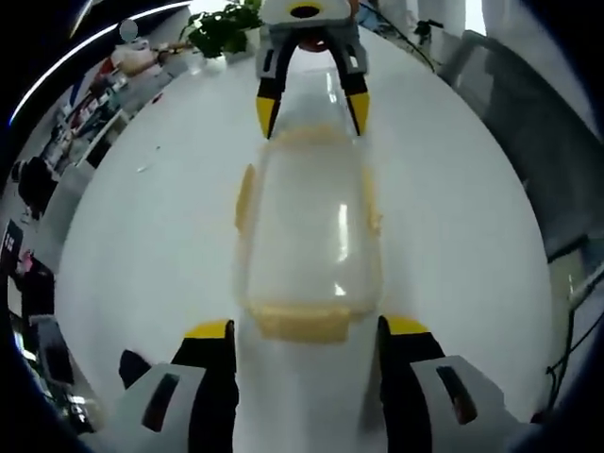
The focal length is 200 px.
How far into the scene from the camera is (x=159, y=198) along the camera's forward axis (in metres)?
0.219

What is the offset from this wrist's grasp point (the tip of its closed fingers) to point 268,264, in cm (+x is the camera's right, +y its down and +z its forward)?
(-2.8, -2.1, 2.9)

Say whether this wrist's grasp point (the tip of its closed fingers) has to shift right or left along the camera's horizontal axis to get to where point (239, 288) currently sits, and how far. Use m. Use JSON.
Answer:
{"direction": "left", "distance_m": 0.051}

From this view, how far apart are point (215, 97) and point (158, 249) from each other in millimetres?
360

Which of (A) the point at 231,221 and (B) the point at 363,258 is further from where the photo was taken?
(A) the point at 231,221

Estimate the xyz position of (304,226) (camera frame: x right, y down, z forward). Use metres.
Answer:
(-0.002, -0.001, 0.163)

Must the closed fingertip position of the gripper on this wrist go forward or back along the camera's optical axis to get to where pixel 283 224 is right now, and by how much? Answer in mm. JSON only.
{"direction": "forward", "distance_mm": 42}

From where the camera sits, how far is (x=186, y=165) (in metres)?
0.238

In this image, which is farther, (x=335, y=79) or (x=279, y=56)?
(x=335, y=79)

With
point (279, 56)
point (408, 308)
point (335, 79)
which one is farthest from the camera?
point (335, 79)

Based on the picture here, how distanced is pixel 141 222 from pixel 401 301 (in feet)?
1.037

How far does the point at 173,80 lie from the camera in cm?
76.7

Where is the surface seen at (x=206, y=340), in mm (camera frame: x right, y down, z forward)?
(-51, 57, 80)

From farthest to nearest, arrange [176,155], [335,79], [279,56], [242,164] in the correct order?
[335,79] → [176,155] → [242,164] → [279,56]

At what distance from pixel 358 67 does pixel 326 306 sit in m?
0.219

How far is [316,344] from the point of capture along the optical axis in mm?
120

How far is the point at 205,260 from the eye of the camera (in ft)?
0.537

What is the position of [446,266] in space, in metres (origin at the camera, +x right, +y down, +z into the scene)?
(0.110, 0.031, 0.127)

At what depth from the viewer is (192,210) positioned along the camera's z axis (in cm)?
19.4

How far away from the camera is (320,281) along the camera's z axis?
0.140 metres

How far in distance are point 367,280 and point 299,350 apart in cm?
6.9

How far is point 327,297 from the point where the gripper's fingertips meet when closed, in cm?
1.9

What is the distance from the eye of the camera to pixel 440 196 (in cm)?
15.4

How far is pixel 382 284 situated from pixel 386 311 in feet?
0.066

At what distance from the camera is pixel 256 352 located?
0.123 m

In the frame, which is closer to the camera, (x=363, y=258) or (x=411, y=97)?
(x=363, y=258)

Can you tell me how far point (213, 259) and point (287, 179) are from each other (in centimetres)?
10.1
